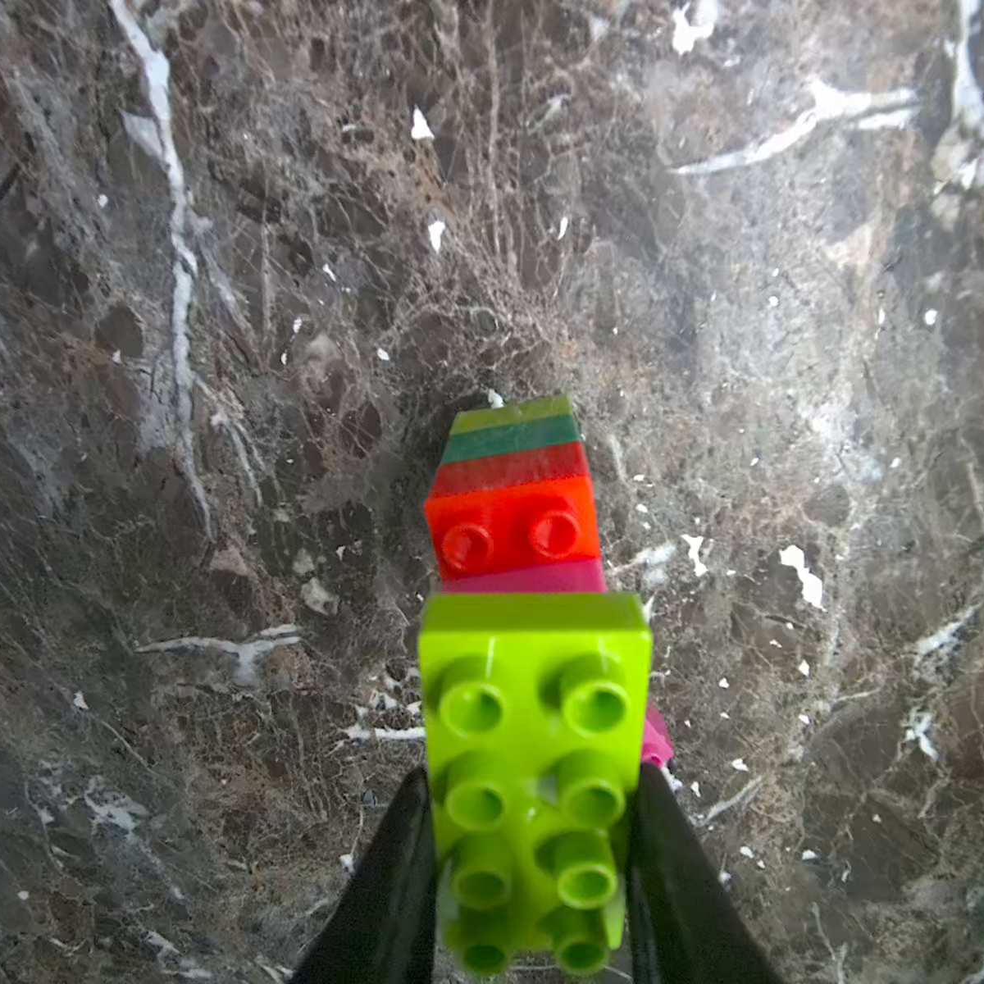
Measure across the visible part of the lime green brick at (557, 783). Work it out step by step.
True span ≈ 2.9 cm
Endpoints: (430, 784), (636, 783)
Apparent span = √((636 - 430)² + (784 - 783)²) = 206 px
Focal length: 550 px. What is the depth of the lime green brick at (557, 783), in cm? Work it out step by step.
Distance = focal length · true span / apparent span = 550 · 2.9 / 206 = 7.7 cm
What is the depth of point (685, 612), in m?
0.224
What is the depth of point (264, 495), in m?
0.208
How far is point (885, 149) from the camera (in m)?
0.167
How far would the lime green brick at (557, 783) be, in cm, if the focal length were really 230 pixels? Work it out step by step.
Distance = focal length · true span / apparent span = 230 · 2.9 / 206 = 3.2 cm
